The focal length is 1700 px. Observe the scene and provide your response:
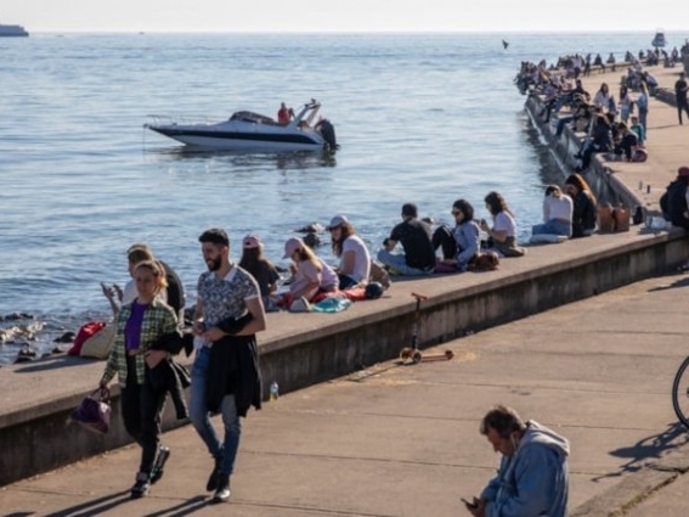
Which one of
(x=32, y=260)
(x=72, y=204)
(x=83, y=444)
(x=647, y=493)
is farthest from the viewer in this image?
(x=72, y=204)

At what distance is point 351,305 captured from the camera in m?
15.5

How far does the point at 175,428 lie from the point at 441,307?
186 inches

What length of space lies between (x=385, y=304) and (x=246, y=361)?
5.69 metres

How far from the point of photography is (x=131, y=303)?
10.1m

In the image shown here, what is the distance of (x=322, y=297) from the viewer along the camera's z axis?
15.7 meters

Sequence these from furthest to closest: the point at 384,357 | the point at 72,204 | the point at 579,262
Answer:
1. the point at 72,204
2. the point at 579,262
3. the point at 384,357

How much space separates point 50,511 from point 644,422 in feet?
15.5

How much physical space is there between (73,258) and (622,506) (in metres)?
29.9

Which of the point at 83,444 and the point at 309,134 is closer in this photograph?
the point at 83,444

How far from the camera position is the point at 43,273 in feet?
118

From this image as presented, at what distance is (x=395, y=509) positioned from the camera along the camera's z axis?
10035 mm

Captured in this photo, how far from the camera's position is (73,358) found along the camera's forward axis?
12.6 metres

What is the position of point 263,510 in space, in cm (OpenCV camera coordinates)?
(-48, 149, 1010)

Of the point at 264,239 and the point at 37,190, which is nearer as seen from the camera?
the point at 264,239

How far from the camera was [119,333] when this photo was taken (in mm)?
10145

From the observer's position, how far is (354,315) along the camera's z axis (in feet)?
49.3

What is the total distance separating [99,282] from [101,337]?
869 inches

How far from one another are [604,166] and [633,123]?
54.8 ft

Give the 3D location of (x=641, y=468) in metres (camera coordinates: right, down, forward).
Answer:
(1.88, 1.33, 10.75)

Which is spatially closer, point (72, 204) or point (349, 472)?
point (349, 472)

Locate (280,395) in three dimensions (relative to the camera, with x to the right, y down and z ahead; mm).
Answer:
(-521, 1112, 13786)

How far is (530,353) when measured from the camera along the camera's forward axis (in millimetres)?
16171
